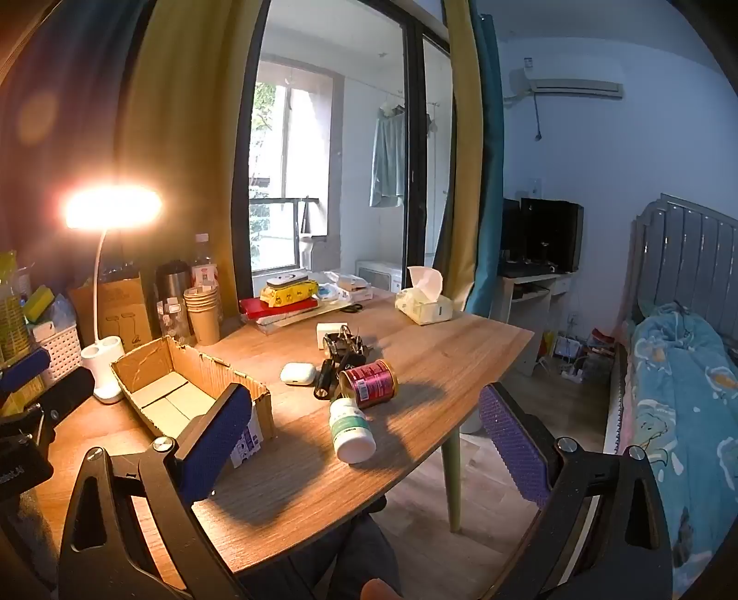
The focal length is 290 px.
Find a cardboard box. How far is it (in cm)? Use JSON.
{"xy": [121, 301], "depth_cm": 37.3}
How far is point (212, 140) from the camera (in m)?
0.50
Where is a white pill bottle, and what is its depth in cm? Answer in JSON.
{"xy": [354, 444], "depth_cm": 25.6}
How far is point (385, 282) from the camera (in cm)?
254.4
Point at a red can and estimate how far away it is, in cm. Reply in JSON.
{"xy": [370, 384], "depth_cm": 34.1}
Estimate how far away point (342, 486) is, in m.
0.24
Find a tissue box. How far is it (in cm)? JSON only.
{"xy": [411, 301], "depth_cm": 64.3}
